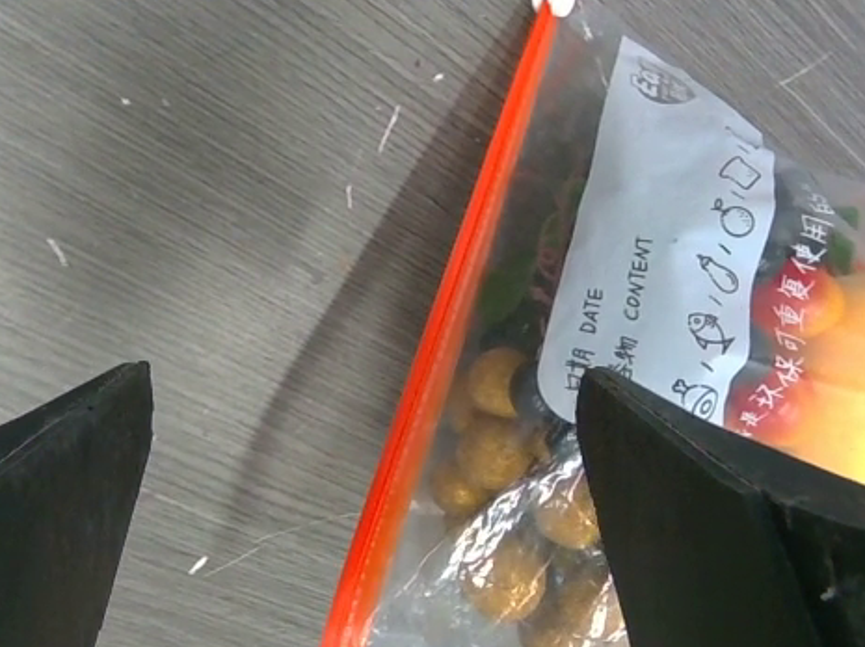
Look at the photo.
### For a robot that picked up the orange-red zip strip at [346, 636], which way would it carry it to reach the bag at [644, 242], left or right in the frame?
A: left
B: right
B

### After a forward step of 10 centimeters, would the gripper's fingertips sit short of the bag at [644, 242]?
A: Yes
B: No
B

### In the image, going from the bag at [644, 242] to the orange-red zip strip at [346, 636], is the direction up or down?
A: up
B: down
B

